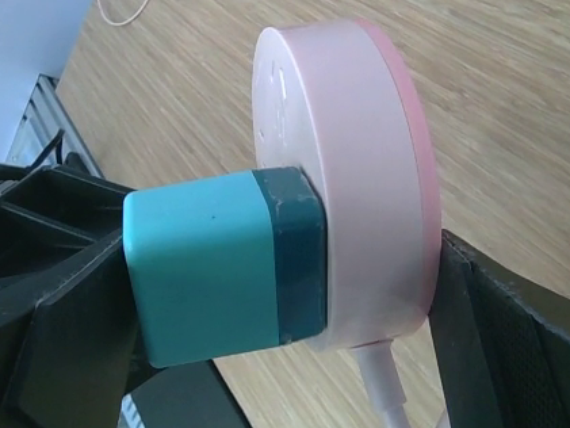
### Would the round pink socket have to shift left in the image to move horizontally toward the teal plug?
[a] no [b] yes
b

### If this photo were mirrored top-to-bottom, would the teal plug appear on the right or left of the round pink socket?
[a] right [b] left
b

### Reading the photo row by row from the top, which of the round pink socket or the teal plug would you reach first?
[a] the teal plug [b] the round pink socket
b

